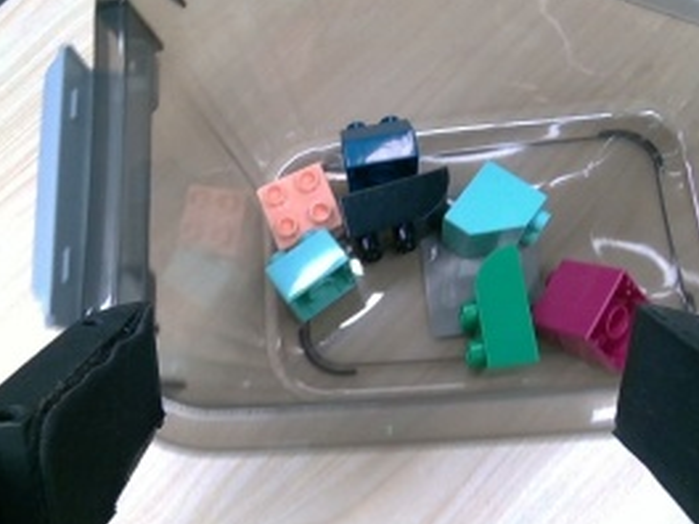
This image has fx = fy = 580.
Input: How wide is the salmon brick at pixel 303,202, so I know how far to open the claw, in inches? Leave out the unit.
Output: 1.3
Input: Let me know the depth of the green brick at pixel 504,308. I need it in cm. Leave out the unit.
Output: 22.7
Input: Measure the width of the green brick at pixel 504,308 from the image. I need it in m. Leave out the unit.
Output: 0.027
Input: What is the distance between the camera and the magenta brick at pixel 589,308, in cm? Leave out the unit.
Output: 22.4
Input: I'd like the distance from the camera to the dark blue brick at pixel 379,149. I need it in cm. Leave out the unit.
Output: 24.7
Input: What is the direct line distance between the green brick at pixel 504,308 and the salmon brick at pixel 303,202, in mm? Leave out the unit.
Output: 99
